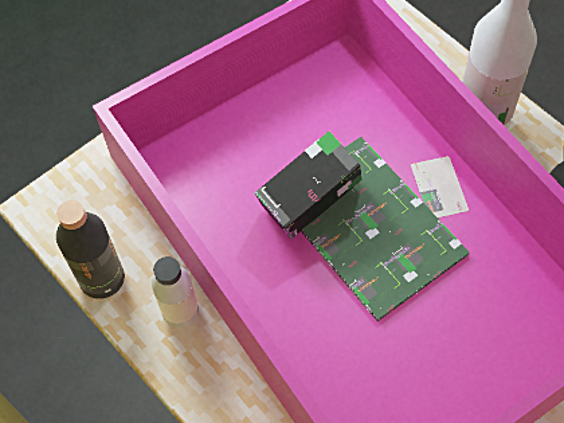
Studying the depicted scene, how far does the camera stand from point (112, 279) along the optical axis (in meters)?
1.154

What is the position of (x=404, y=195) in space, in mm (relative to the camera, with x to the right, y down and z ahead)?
(160, -21, 1223)

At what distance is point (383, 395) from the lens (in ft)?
3.639

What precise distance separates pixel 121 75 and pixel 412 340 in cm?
139.4

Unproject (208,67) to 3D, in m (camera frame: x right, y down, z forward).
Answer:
(-0.095, -0.188, 1.230)

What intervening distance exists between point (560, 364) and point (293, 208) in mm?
370

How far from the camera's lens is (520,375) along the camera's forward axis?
1.115m

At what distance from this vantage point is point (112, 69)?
2.333 meters

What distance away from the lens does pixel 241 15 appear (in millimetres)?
2403

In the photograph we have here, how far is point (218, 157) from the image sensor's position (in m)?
1.271

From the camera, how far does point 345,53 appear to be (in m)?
1.349

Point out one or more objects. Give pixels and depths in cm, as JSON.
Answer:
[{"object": "card", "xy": [439, 187], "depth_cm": 123.9}, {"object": "bottle", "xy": [504, 46], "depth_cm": 109.7}, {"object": "book", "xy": [383, 237], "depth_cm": 119.6}, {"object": "box", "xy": [309, 184], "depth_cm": 114.2}]

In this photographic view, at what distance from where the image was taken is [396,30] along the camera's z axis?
4.026 ft

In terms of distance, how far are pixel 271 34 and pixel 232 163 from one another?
0.180 meters
